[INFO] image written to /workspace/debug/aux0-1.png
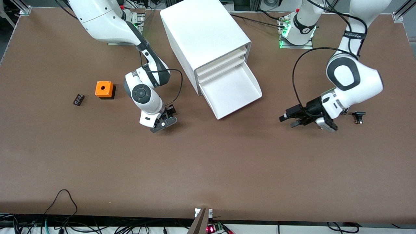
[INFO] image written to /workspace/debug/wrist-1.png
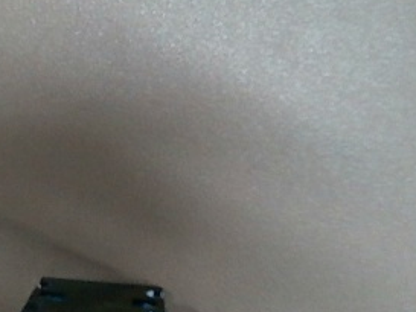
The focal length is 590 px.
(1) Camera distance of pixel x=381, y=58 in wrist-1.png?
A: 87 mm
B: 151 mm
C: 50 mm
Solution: B
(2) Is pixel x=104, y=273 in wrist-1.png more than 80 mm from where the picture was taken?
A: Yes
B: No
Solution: A
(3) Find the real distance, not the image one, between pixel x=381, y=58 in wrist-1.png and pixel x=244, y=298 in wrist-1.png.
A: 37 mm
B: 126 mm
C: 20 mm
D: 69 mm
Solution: D
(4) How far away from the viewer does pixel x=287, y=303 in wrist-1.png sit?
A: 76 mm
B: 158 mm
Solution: B
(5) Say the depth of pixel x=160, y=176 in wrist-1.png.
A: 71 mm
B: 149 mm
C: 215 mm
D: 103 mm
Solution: B
